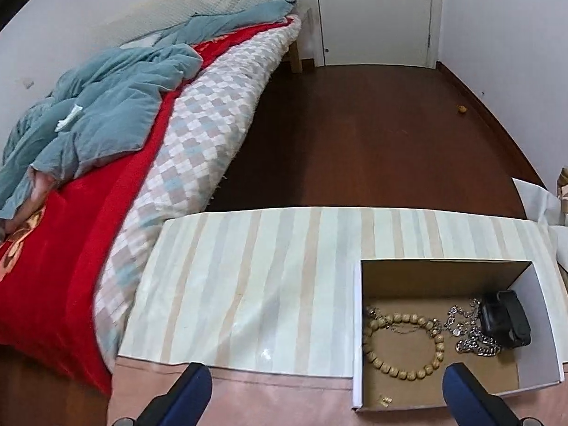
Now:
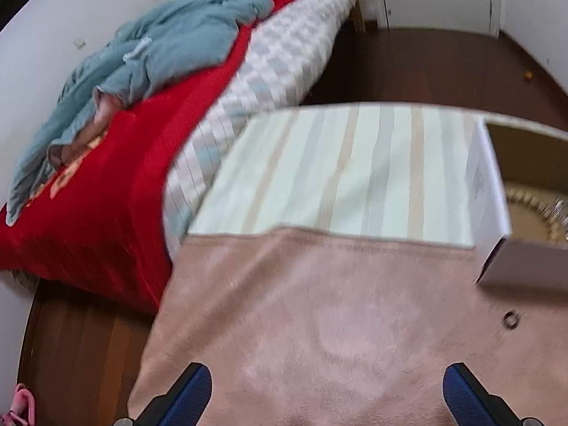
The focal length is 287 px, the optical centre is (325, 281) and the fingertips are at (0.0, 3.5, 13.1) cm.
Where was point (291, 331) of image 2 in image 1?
out of view
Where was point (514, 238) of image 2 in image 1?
[364, 409]
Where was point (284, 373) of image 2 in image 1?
out of view
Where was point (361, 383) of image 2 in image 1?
out of view
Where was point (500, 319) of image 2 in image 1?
out of view
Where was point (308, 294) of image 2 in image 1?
[217, 422]
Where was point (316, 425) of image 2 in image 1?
out of view
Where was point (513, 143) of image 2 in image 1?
[392, 272]
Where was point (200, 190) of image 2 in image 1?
[123, 310]
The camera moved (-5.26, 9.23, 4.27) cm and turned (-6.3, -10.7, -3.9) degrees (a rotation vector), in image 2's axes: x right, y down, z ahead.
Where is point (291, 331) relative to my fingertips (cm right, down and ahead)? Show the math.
In image 1: out of view, so can't triangulate
Depth ≈ 21.6 cm
Right of the camera = (x - centre x) × depth / focal length = (291 - 325) × 21.6 / 287 = -2.6 cm
Down from the camera = (y - centre y) × depth / focal length = (331 - 281) × 21.6 / 287 = 3.8 cm
From the fingertips = (right, down, depth) - fingertips = (-2.6, 3.8, 21.6) - (0.0, 3.5, 13.1) = (-2.6, 0.3, 8.5) cm
Between the fingers? no
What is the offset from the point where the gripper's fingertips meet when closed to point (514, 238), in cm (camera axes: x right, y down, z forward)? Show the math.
In image 1: (364, 409)
Lens distortion: too large to triangulate
Depth ≈ 13.8 cm
Right of the camera ≈ 10.9 cm
Down from the camera ≈ -2.5 cm
From the fingertips = (right, down, depth) - fingertips = (10.9, -2.5, 13.8) - (0.0, 3.5, 13.1) = (10.9, -6.0, 0.7) cm
Between the fingers? no
